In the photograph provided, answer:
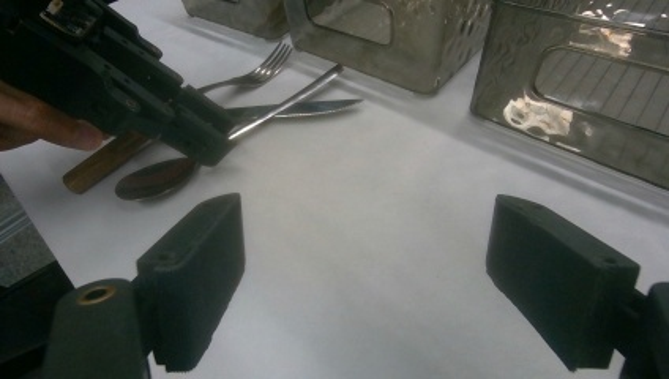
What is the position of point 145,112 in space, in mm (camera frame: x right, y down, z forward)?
(-98, -40, 177)

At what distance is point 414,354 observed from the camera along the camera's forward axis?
0.146m

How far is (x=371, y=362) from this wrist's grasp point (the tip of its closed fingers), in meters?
0.076

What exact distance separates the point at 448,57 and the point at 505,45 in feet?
0.188

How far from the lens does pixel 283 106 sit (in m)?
0.258

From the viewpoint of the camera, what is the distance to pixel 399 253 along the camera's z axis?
0.177 metres

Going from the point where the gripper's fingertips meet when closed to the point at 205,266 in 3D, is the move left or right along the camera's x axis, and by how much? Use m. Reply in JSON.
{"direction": "left", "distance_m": 0.036}

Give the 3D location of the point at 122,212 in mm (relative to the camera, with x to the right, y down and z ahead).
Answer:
(-133, 14, 214)

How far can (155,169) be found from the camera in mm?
224

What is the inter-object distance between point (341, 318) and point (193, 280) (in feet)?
0.345

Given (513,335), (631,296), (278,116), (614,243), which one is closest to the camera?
(631,296)

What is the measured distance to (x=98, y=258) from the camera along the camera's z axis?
0.636 feet

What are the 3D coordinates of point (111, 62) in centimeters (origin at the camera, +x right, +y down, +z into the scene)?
(-12.8, -7.3, 19.6)

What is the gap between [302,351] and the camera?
15.1 centimetres

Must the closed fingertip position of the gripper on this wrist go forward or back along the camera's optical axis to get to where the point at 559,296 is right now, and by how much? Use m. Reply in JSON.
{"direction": "back", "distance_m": 0.039}

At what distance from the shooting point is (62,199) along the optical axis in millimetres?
227

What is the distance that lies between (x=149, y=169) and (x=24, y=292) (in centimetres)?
24.8

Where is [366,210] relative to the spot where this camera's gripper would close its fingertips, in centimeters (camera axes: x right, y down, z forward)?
(1.0, 0.6, 8.4)

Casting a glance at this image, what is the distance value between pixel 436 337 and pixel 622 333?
93 millimetres

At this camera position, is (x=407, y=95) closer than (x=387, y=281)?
No

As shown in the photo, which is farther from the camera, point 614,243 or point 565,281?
point 614,243

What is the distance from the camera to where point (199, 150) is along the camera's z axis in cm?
20.9

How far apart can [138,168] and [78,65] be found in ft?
0.322

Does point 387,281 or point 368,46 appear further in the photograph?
point 368,46

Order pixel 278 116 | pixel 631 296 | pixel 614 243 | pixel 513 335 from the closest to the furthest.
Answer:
1. pixel 631 296
2. pixel 513 335
3. pixel 614 243
4. pixel 278 116

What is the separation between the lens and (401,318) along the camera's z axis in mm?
156

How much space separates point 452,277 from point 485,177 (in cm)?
7.0
